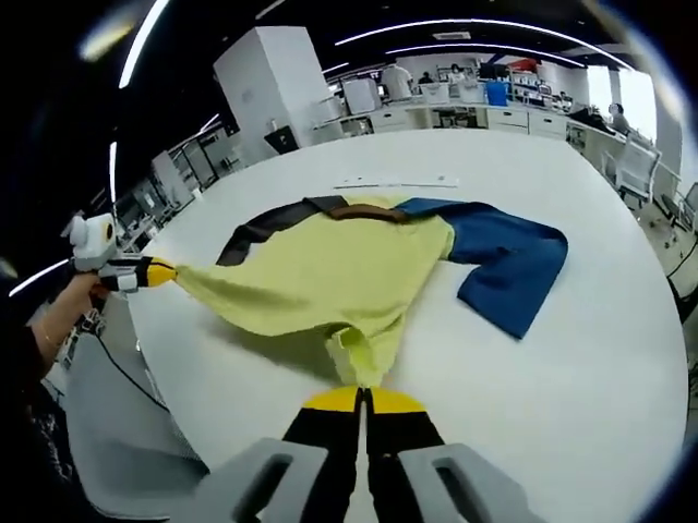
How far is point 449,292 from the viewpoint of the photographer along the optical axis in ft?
0.784

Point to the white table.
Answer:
(567, 360)

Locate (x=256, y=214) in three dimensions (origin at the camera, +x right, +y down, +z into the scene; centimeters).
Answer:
(-28.6, -18.4, 57.7)

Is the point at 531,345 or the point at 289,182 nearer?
the point at 531,345

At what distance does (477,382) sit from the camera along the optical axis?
16.5cm

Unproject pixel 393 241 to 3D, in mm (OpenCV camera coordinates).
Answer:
(46, -54, 312)

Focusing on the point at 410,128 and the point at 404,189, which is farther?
the point at 410,128

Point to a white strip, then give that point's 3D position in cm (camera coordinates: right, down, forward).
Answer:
[398, 183], at (8.3, -20.7, 45.7)

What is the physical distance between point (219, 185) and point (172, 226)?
1.514 ft

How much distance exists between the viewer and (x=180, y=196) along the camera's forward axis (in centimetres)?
445.4

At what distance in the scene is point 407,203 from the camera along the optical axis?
35.8 centimetres

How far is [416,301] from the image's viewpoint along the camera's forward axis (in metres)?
0.244

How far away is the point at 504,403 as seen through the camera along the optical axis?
5.66 inches

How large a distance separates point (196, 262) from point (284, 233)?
300mm

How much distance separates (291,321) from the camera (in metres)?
0.236

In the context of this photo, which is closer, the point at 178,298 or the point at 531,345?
the point at 531,345

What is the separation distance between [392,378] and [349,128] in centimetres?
381.5

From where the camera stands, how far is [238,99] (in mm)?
2077

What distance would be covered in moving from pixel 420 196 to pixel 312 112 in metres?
2.932
